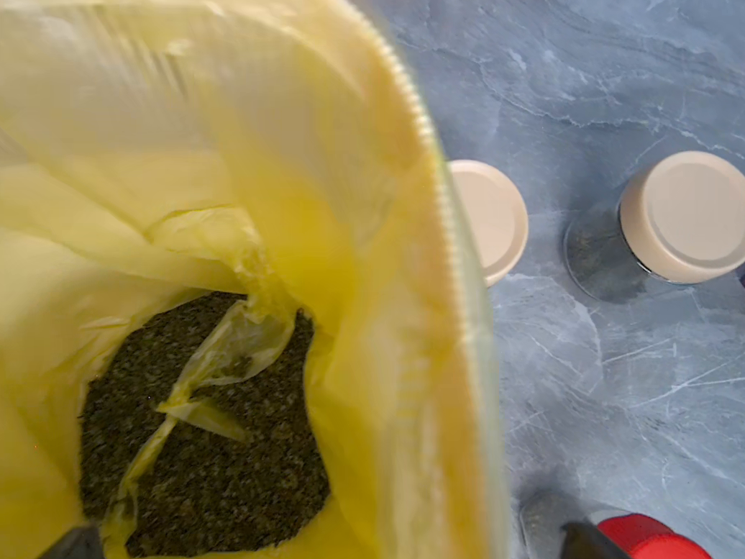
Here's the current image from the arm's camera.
Q: After the wrist spins the camera 360 degrees about its viewing axis, where does the beige lid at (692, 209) appear, right or left?
A: right
Q: I want a half-size crop that excludes the beige lid. Which half do I discard, left or right?
A: right
